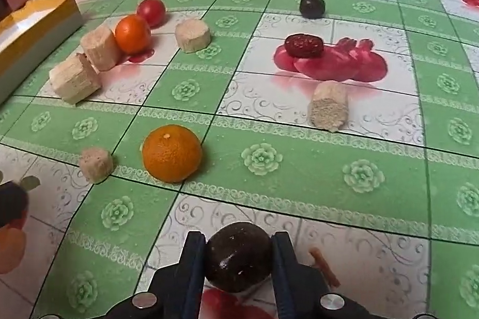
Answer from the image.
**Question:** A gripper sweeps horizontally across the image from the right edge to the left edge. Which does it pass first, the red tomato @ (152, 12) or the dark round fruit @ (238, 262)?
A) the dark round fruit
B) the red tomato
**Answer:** A)

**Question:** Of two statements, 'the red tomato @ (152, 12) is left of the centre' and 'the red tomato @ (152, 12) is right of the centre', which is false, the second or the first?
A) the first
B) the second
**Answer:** B)

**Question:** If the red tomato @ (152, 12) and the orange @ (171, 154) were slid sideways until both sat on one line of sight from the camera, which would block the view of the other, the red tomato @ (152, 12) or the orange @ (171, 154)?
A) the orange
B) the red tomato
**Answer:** A)

